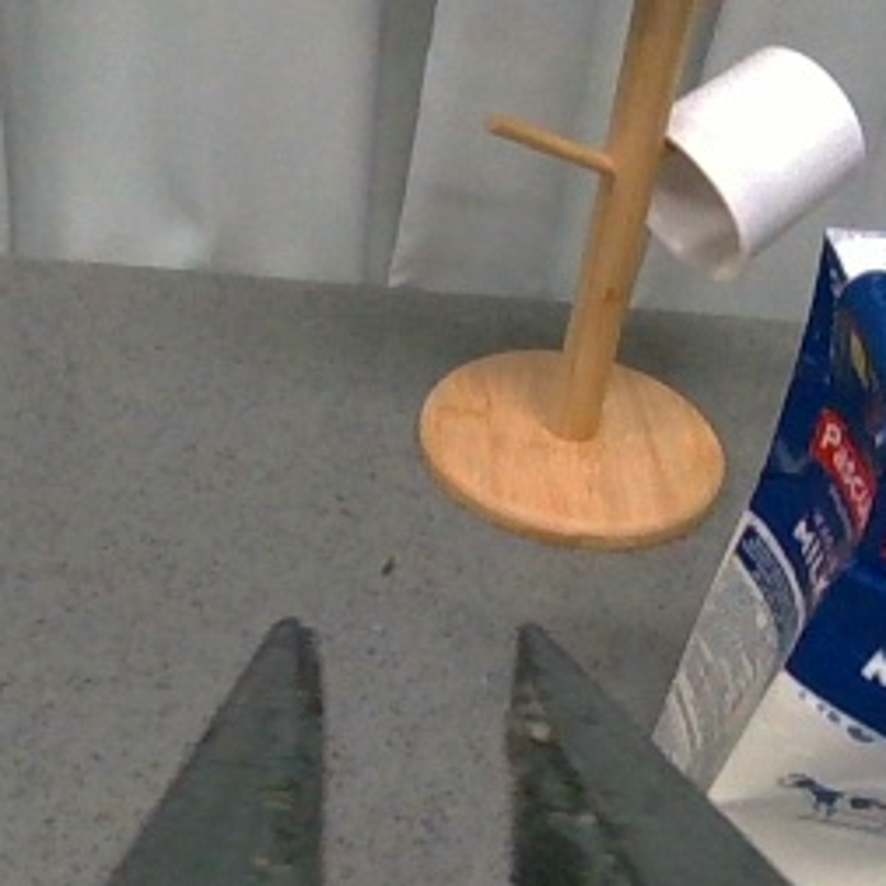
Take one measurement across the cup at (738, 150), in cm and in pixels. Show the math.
Physical size ~ 6.1 cm
Opposite edges: (691, 95), (795, 218)
Apparent size = sqrt((795 - 691)**2 + (218 - 95)**2) = 161 px
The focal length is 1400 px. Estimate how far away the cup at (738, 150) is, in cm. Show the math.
Depth = focal length * physical size / apparent size = 1400 * 6.1 / 161 = 53.0 cm
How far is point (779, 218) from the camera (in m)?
0.531
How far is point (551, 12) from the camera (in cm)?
62.4
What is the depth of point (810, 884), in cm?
38.9
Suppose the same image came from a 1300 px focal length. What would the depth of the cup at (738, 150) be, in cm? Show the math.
Depth = focal length * physical size / apparent size = 1300 * 6.1 / 161 = 49.3 cm
